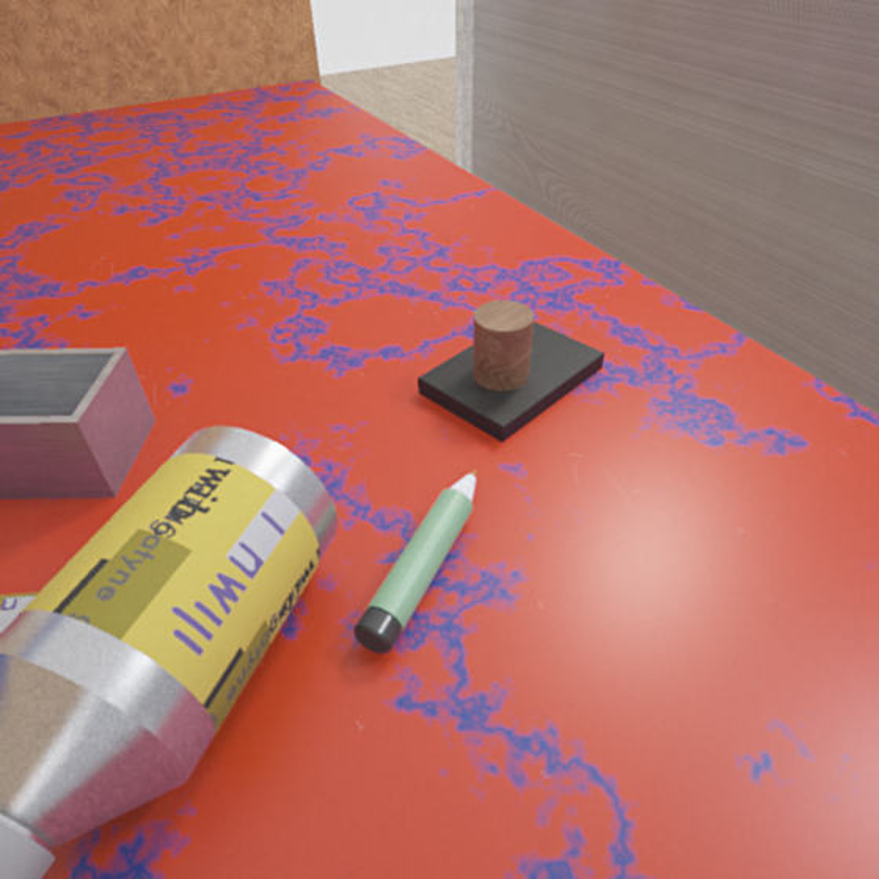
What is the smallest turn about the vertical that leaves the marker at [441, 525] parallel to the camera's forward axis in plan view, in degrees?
26 degrees
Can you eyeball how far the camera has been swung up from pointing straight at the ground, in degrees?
49 degrees
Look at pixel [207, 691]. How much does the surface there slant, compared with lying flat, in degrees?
77 degrees
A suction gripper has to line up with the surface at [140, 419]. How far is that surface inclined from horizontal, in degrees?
90 degrees
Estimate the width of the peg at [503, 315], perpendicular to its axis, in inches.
1 inch
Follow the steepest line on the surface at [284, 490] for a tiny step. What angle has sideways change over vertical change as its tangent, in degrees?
44 degrees
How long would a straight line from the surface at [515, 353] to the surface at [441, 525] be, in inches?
4 inches
